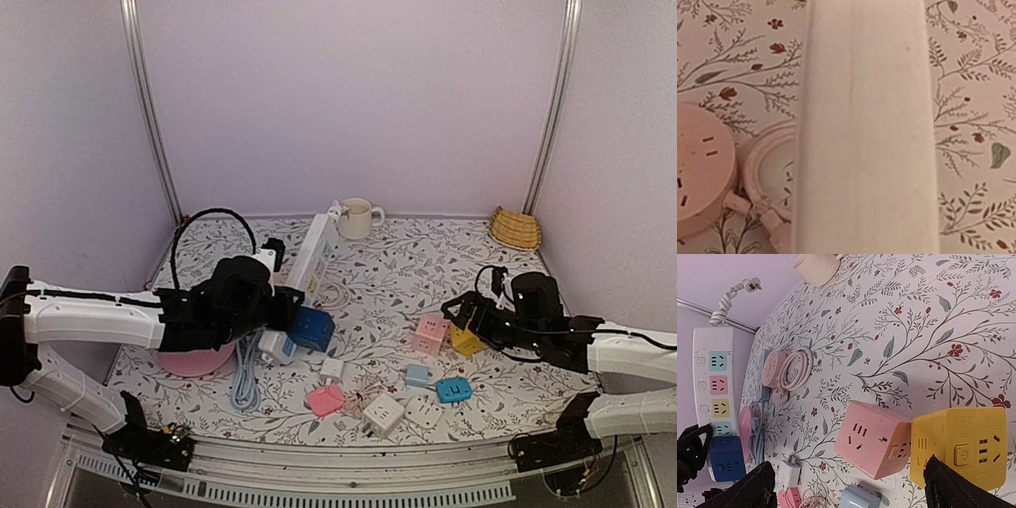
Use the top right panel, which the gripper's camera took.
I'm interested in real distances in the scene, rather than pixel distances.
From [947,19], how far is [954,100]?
0.458ft

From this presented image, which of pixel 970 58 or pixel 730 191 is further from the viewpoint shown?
pixel 970 58

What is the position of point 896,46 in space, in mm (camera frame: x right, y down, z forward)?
(11, -18, 89)

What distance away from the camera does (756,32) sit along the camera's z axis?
398 mm

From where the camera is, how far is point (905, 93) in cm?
8.5

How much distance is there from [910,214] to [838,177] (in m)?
0.02

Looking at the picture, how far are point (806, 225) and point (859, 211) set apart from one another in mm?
11

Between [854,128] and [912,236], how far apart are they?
0.081 ft

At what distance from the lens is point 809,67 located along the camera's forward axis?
8.8cm

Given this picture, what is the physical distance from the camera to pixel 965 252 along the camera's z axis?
0.28m

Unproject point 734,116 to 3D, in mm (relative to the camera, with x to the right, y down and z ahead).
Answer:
(-94, -9, 327)

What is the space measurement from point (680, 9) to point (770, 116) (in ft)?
0.61

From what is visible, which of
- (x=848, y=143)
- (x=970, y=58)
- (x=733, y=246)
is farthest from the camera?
(x=970, y=58)

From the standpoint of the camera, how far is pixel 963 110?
14.66 inches

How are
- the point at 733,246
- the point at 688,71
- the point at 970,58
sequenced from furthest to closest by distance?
the point at 970,58 → the point at 688,71 → the point at 733,246

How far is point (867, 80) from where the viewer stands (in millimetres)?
86

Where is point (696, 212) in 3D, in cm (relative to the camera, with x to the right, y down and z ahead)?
(-9.6, 5.3, 24.1)

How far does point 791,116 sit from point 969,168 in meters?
0.16

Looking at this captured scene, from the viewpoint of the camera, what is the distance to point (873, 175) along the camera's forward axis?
0.08 m

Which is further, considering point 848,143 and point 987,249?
point 987,249

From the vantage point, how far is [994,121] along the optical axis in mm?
371

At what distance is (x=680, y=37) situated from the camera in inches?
14.91

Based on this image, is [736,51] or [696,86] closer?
[696,86]
